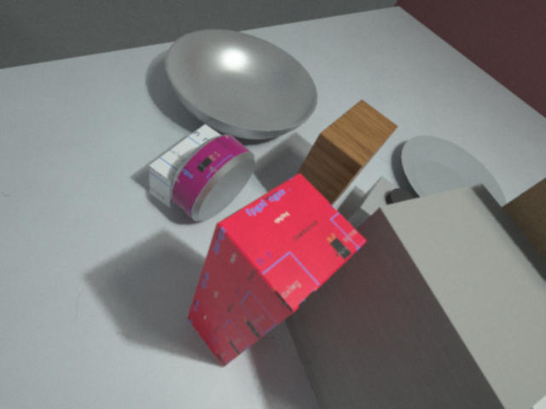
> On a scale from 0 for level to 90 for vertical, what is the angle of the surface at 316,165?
90°
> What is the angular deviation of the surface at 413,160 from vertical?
63°
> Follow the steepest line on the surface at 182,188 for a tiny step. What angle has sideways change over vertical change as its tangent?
21°
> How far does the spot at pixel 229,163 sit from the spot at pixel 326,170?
8.9 centimetres
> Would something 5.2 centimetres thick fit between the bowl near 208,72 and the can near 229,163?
no
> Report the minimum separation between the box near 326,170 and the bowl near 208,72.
4.4 centimetres
